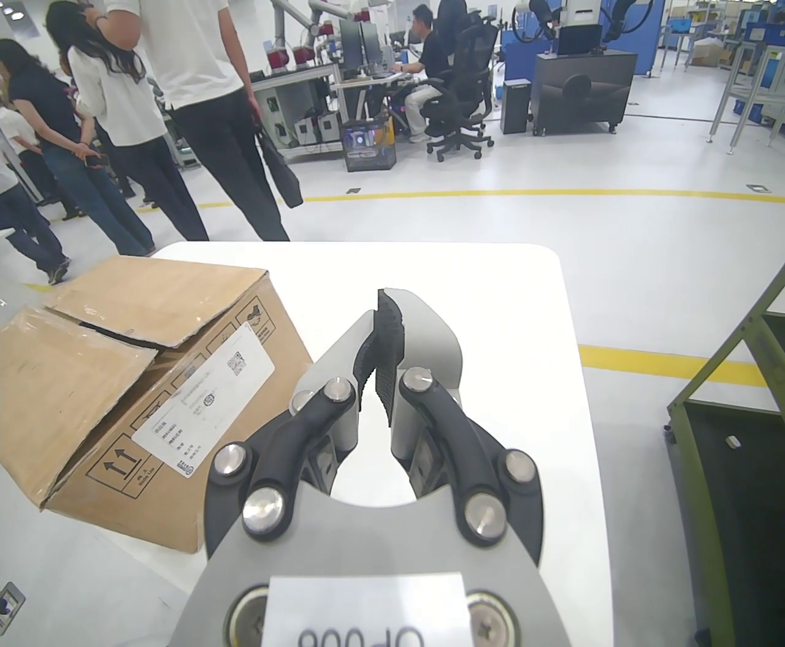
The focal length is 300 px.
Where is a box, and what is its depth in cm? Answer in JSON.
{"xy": [145, 364], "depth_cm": 22.7}
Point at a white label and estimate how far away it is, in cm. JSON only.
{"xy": [181, 434], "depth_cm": 24.3}
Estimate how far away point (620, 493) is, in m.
0.730
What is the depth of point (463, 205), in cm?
204.4
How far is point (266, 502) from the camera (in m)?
0.056
